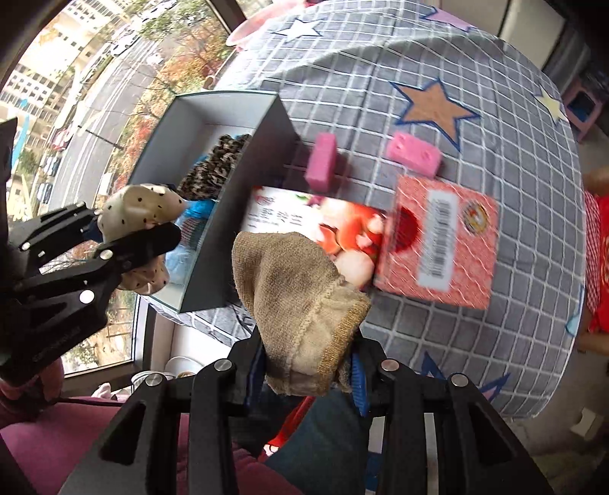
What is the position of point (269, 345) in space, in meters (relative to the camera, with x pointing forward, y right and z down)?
(0.091, -0.015, 0.035)

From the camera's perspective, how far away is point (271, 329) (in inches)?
3.64

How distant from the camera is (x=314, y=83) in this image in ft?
1.04

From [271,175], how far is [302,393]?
26.9 cm

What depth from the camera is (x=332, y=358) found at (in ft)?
0.28

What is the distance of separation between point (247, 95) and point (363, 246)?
0.24m

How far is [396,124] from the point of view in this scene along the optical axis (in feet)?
0.93

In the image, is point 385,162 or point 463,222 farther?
point 385,162

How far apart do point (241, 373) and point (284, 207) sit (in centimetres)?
19.0

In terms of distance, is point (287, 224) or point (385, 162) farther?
point (385, 162)

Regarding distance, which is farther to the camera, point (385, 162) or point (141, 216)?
point (385, 162)

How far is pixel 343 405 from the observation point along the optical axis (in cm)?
32.8

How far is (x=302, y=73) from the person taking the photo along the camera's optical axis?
31.1 cm

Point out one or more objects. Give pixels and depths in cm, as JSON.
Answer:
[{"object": "tan sock", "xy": [297, 305], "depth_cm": 9.4}]

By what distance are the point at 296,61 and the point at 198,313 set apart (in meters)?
0.48

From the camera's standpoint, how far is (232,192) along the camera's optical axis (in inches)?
9.20

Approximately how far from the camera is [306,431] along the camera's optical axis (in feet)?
0.92

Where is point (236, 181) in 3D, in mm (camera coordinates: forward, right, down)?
(233, -74, -85)
